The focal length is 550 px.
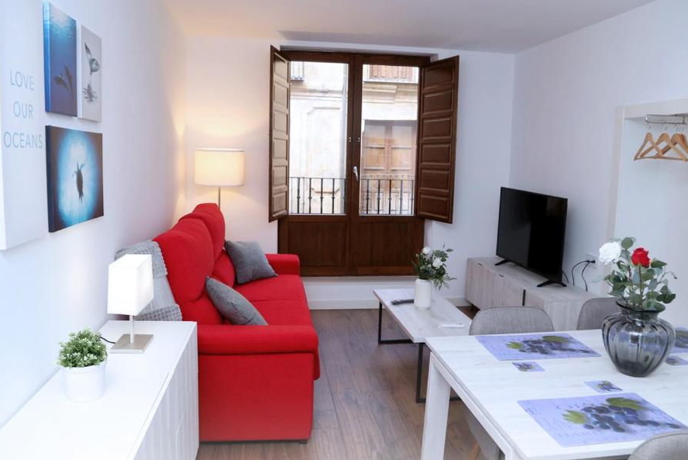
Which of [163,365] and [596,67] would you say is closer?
[163,365]

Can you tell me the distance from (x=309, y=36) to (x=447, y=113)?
5.02 feet

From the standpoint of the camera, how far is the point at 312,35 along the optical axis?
5148mm

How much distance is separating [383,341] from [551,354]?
2.61 metres

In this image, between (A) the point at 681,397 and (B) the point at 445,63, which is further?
(B) the point at 445,63

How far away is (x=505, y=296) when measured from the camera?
4984 millimetres

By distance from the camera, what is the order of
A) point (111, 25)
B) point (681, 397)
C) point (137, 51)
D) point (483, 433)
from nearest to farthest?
point (681, 397) → point (483, 433) → point (111, 25) → point (137, 51)

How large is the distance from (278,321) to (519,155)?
3.38m

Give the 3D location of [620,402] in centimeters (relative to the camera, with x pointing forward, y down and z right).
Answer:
(189, 59, 95)

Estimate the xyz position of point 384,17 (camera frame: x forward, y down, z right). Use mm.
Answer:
(4456, -1713, 328)

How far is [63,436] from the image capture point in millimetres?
1655

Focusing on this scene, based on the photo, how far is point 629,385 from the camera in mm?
2028

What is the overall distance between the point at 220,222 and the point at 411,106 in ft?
8.31

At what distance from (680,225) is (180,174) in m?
4.09

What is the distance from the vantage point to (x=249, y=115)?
550cm

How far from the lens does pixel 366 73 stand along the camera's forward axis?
5.72 metres

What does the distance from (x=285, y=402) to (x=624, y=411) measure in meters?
1.73

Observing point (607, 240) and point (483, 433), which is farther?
point (607, 240)

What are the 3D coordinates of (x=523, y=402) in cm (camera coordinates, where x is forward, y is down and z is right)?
(187, 58, 61)

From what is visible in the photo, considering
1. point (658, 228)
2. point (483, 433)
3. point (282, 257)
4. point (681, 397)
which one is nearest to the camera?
point (681, 397)

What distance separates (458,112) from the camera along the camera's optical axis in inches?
228

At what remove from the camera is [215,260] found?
426 centimetres

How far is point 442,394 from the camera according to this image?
2421 millimetres
